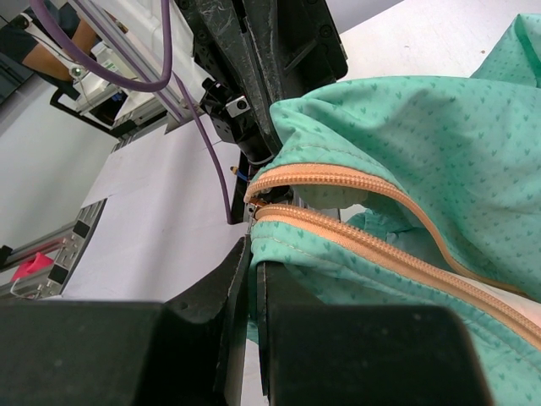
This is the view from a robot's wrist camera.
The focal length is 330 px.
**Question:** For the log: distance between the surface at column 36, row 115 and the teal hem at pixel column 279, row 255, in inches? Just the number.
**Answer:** 114.4

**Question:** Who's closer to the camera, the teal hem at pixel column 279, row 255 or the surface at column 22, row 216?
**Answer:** teal hem at pixel column 279, row 255

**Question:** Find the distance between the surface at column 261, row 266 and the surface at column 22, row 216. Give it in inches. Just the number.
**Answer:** 106.9

